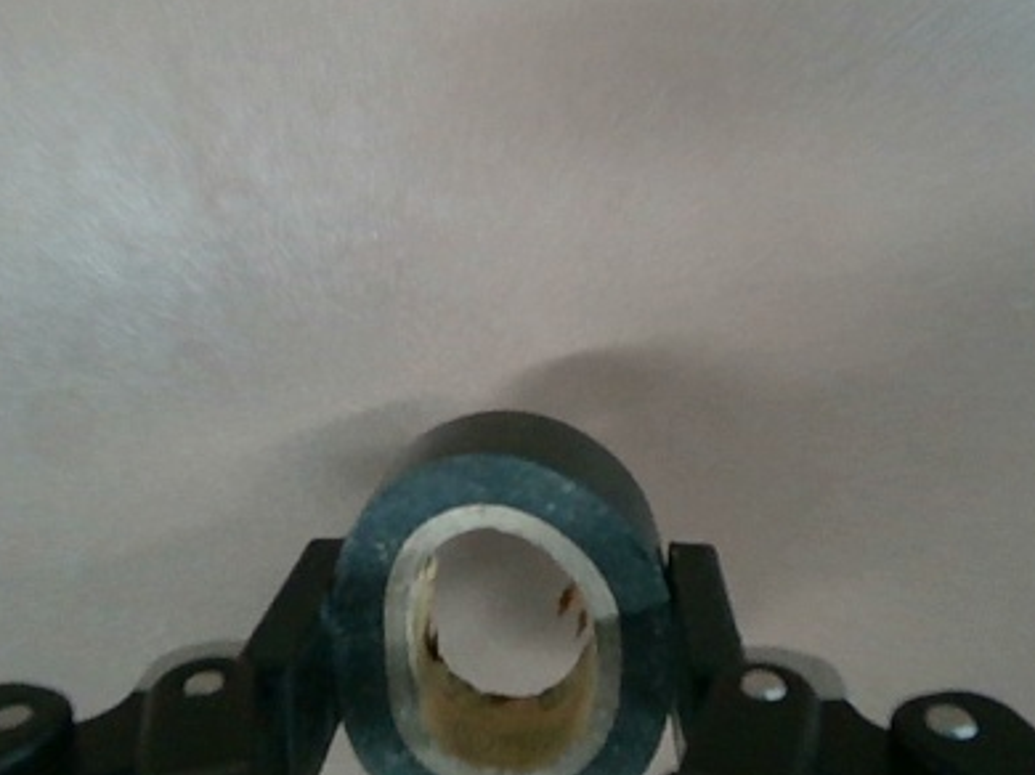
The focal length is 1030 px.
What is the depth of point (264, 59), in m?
0.18
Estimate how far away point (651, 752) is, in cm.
13.7
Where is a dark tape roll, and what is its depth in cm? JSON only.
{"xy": [479, 760], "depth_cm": 14.0}
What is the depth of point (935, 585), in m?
0.19
